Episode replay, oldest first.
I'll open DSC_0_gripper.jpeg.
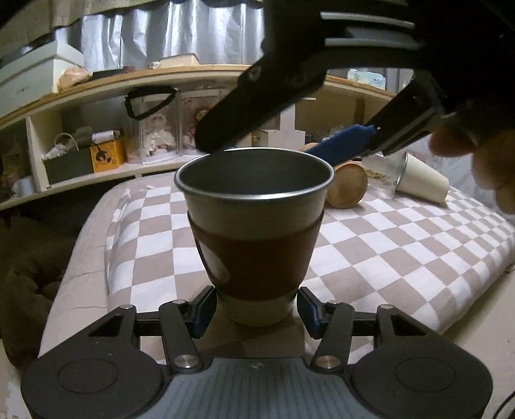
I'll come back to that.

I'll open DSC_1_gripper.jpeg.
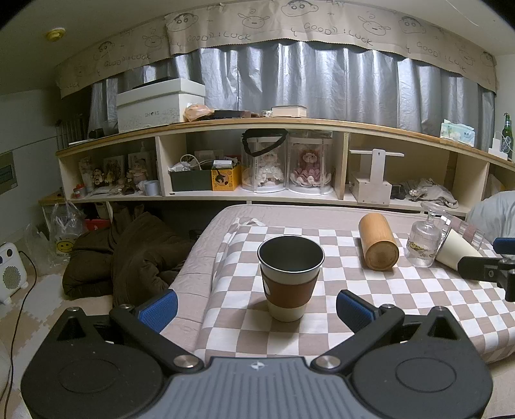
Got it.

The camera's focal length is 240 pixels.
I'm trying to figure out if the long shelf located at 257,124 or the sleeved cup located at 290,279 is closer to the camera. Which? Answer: the sleeved cup
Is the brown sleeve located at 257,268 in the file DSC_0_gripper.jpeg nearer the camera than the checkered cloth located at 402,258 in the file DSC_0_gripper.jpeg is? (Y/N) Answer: Y
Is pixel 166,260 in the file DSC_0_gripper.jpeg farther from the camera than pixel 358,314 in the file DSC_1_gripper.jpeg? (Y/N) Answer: Y
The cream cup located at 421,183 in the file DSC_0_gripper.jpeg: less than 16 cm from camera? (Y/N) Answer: N
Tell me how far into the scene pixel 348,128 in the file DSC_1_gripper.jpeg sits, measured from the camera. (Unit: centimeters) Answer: about 70.2 cm
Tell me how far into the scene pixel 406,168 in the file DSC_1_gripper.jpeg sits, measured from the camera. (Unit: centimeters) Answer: about 93.5 cm
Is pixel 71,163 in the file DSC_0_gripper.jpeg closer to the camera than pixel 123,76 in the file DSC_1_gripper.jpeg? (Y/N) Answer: Y
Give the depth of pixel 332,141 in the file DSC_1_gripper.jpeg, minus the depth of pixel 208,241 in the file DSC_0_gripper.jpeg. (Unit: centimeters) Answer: 71.4 cm
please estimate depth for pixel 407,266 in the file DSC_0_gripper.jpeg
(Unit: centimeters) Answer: about 21.0 cm
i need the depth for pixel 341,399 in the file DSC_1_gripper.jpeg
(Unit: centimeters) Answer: about 4.5 cm
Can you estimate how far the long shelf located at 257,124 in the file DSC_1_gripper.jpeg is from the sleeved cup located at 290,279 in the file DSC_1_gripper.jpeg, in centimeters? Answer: about 63.6 cm
